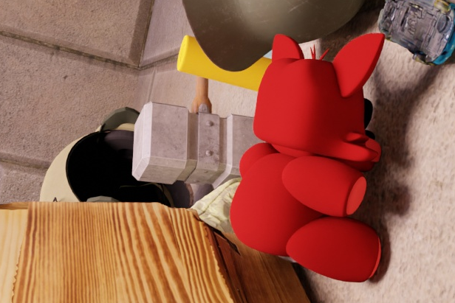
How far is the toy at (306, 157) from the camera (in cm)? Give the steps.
Opposite edges: (361, 35), (358, 282)
True span: about 21.1 cm
Apparent span = sqrt((361 - 358)^2 + (282 - 35)^2) = 247 px
Focal length: about 680 px
Distance from the camera = focal length * true span / apparent span = 680 * 21.1 / 247 = 58.1 cm
